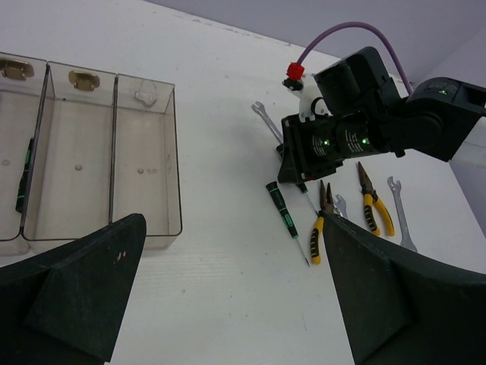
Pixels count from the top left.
Distance from the fingertips to the screwdriver located at column 272, row 188: 0.35 metres.
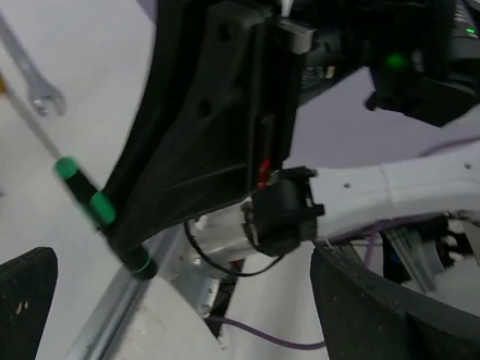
Distance from the fingertips to the screwdriver located at column 98, row 207: 0.06 metres.
